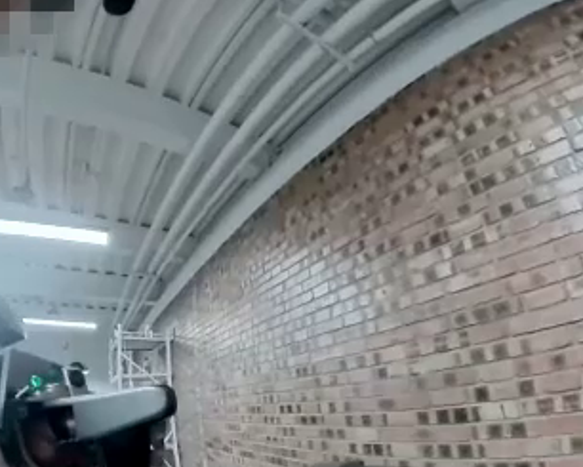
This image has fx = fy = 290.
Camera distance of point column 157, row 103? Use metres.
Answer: 1.851
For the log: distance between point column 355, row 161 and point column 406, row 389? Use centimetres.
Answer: 106.7
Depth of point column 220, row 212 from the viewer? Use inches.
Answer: 108.3
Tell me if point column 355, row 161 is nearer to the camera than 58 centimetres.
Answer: No
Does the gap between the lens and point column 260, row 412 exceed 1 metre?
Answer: Yes
